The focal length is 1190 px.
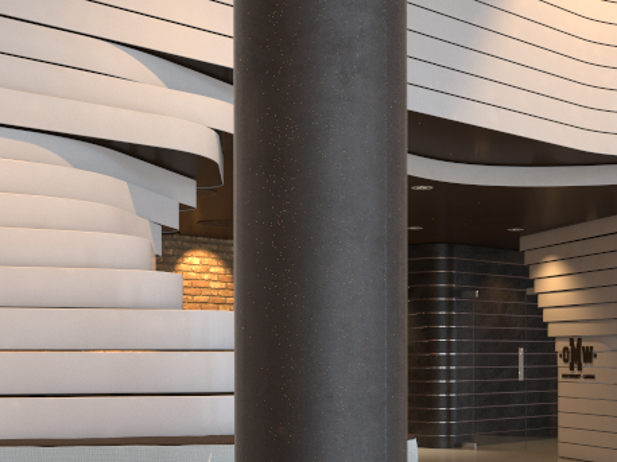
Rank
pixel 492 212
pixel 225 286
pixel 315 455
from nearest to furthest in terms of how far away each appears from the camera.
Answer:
pixel 315 455
pixel 492 212
pixel 225 286

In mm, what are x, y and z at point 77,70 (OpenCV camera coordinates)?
(-1168, -802, 6272)

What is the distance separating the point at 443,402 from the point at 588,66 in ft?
21.9

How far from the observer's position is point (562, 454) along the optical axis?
1378 centimetres

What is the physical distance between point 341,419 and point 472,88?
255 inches

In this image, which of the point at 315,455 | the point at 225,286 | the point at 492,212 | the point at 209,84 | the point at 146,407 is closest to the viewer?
the point at 315,455

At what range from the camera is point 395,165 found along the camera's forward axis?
8.24 feet

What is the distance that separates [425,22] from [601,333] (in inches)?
234

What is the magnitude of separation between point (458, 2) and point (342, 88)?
632cm

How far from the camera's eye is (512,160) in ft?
33.3

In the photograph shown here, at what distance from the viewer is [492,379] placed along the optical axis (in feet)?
49.7

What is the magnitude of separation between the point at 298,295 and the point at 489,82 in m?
6.59

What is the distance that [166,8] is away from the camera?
22.0ft

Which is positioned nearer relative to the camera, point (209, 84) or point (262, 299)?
point (262, 299)

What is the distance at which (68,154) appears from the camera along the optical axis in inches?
243

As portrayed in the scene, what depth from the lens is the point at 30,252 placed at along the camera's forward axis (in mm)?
5304

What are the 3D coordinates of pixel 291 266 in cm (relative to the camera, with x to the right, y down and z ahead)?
(-3, 7, 242)

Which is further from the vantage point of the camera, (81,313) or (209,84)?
(209,84)

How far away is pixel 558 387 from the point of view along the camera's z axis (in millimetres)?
13969

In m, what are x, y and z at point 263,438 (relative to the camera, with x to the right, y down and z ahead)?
(-0.09, 0.42, 2.42)

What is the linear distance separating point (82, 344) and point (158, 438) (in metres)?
0.58

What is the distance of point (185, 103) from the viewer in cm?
675

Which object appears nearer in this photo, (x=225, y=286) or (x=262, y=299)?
(x=262, y=299)
